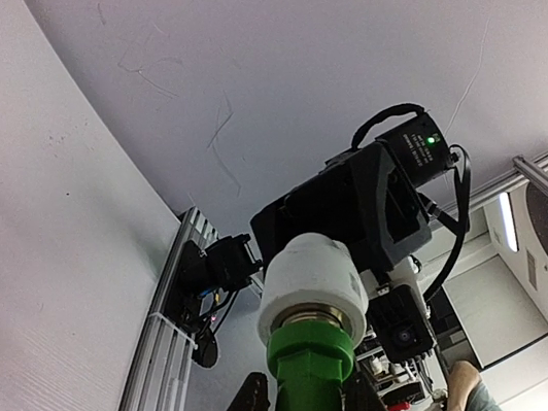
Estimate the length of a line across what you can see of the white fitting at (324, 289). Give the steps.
True size ≈ 3.6 cm
Endpoints: (262, 288), (364, 290)
Size in the image = √((364 − 262)² + (290 − 288)²) = 102 px
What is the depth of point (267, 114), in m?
0.650
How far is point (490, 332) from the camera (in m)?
4.715
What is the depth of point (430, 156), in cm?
27.0
